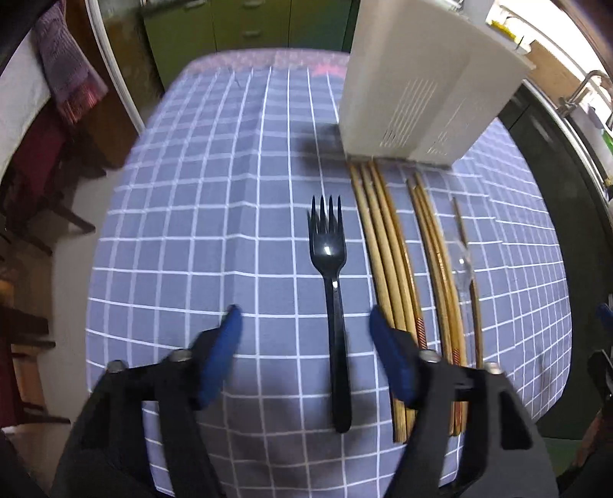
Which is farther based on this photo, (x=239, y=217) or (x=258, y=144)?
(x=258, y=144)

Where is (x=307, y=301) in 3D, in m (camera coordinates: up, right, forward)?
(-0.035, 0.002, 0.161)

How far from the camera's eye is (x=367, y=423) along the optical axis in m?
0.133

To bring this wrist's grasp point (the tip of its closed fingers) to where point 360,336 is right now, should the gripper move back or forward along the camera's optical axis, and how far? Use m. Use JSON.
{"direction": "forward", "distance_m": 0.025}

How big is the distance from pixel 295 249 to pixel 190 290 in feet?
0.274

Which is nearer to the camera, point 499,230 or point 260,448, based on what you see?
point 260,448

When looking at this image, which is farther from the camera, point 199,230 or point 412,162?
point 412,162

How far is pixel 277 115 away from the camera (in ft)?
0.739

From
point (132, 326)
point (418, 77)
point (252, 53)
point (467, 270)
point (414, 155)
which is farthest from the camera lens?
point (252, 53)

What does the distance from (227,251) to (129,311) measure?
97 millimetres

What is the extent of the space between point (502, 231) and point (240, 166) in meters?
0.295

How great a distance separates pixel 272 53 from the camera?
0.944 feet

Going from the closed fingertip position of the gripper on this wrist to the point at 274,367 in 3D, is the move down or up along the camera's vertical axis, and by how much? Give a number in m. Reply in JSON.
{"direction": "down", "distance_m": 0.044}

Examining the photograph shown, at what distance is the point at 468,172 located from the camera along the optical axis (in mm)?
226

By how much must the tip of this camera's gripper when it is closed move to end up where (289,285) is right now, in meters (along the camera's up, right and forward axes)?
(0.010, -0.011, 0.034)

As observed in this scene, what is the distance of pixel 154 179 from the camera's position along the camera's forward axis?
0.187 meters

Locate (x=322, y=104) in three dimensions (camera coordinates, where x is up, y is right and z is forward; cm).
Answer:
(17.2, 2.1, 23.8)

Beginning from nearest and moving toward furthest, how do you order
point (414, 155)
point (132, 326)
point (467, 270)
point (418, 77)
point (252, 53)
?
point (418, 77) < point (132, 326) < point (467, 270) < point (414, 155) < point (252, 53)

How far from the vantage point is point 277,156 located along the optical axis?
8.01 inches

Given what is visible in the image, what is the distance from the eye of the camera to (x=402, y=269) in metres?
0.173

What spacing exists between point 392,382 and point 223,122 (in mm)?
265

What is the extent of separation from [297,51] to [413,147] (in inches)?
11.45

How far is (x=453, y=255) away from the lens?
7.28 inches

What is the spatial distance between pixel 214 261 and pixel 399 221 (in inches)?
6.08

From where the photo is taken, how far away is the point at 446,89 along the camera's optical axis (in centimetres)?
12.0

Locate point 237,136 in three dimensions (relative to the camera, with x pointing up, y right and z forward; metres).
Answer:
(0.115, -0.067, 0.210)

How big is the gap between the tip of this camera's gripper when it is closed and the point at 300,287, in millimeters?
35
